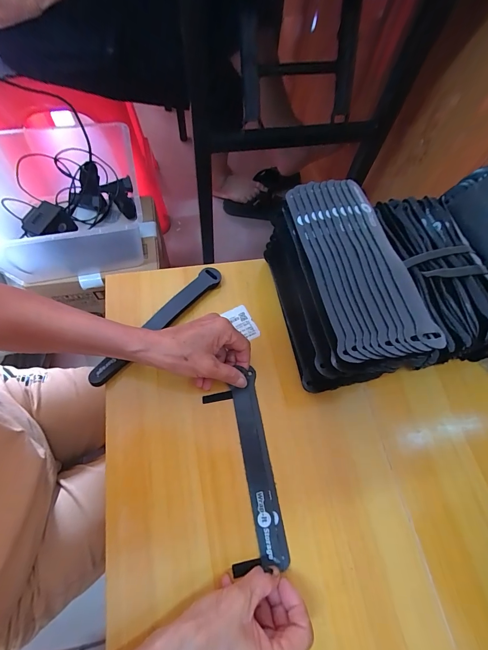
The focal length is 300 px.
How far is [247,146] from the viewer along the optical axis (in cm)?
54.3

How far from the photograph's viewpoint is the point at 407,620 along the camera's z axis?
27.2 centimetres

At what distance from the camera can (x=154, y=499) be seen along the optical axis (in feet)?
0.978

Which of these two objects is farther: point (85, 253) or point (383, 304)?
point (85, 253)

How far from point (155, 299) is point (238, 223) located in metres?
0.851

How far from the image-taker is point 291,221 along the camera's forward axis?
322 mm

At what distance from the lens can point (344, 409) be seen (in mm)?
357

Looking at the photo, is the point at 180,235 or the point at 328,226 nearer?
the point at 328,226

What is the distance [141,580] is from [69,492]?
15.9 centimetres

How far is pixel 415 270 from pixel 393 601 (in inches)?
12.99

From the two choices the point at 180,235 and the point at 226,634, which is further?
the point at 180,235

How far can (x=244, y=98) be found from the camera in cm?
62.6

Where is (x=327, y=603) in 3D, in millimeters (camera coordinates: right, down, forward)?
(77, 255, 274)

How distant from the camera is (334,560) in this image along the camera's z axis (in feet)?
0.947

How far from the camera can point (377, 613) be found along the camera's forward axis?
273mm

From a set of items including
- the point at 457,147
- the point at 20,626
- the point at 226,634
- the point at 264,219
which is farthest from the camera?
the point at 264,219

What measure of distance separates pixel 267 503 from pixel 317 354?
0.160 meters

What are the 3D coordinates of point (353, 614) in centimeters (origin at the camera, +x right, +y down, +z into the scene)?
(10.0, 26.3, 27.1)

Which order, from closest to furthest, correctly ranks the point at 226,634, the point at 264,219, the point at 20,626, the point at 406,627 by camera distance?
the point at 226,634, the point at 406,627, the point at 20,626, the point at 264,219

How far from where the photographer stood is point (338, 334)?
265 millimetres

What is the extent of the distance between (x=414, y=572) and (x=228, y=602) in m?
0.187

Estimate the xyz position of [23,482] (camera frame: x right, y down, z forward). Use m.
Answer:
(-0.214, 0.153, 0.290)

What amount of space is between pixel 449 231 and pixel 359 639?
0.436 metres
